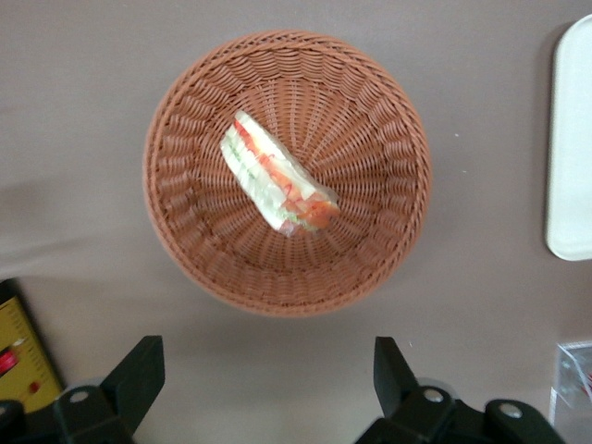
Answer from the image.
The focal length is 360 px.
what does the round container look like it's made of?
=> It looks like woven wicker or a plastic imitation of it.
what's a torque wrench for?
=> tightening bolts to a set torque
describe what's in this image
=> A wrapped sandwich sits in a round brown basket on a grey surface, with black gripper fingers at the bottom, a white tray-like item at the right edge, a yellow and black object at lower left and a clear plastic item at lower right.
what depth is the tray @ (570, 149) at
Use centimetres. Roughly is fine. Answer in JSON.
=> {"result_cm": 40}
